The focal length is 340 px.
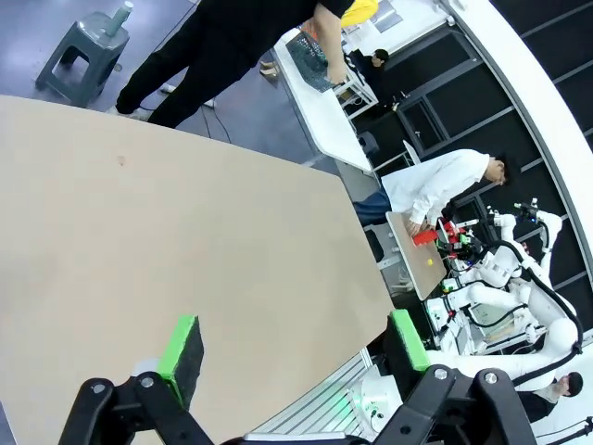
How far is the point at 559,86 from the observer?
2974 millimetres

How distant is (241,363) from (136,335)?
195mm

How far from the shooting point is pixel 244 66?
1.254m

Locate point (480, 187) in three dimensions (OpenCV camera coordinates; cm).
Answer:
(226.0, -49.5, 368.6)

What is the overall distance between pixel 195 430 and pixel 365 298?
0.982m

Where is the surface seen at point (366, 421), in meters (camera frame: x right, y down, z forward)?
(0.227, 0.623, 0.947)

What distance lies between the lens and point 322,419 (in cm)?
81.6

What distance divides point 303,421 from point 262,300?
1.220ft

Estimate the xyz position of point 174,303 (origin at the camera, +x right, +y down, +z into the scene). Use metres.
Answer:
(-0.186, 0.116, 0.486)

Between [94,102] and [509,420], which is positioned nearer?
[509,420]

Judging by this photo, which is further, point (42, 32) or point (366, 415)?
point (42, 32)

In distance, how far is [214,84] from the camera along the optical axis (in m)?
1.296

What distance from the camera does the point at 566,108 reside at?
2.951 metres

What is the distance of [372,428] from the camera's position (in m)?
0.945

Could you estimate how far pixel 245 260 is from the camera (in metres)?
0.663

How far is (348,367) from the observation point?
102.8 centimetres

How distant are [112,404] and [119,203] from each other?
0.458m

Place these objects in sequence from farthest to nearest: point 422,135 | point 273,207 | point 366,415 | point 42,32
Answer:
point 422,135 > point 42,32 > point 366,415 > point 273,207

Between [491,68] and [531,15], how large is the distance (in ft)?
3.676

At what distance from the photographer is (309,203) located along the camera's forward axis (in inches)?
39.39

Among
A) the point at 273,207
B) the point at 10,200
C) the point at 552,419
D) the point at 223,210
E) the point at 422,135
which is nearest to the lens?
the point at 10,200

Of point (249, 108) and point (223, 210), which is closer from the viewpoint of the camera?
point (223, 210)

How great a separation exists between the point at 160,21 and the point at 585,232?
487.5 cm
